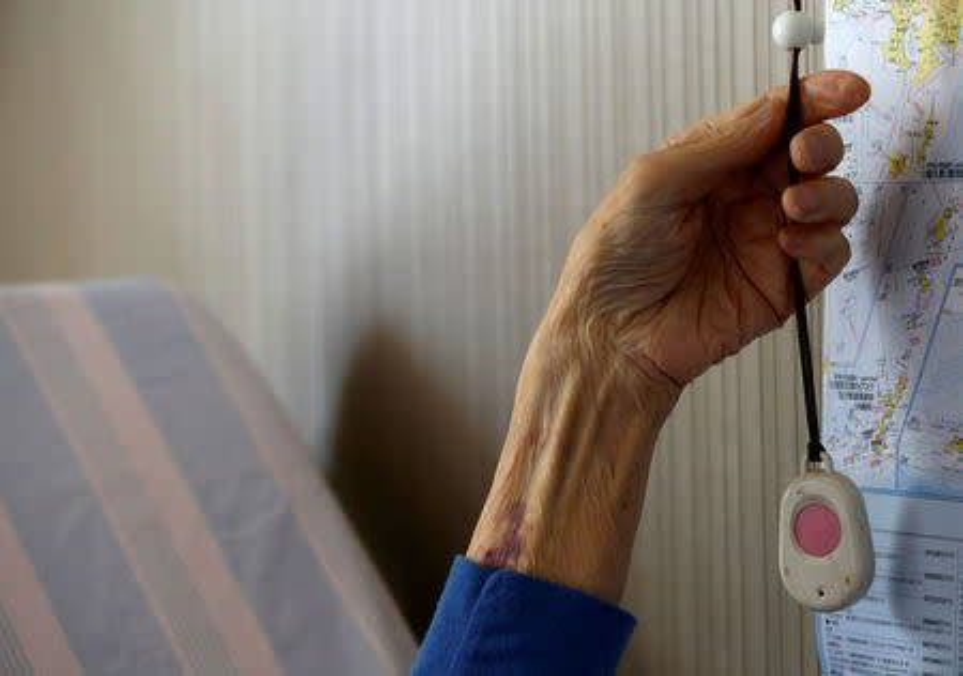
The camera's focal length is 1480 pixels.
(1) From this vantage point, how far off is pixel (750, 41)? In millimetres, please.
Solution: 662 mm
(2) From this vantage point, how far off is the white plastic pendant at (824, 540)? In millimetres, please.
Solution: 575 mm
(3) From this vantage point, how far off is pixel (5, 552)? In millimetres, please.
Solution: 749 mm
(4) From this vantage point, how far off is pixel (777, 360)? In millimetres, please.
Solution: 666 mm
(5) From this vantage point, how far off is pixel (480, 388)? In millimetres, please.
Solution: 842 mm
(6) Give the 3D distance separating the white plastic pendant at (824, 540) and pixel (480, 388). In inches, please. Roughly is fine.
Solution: 12 in
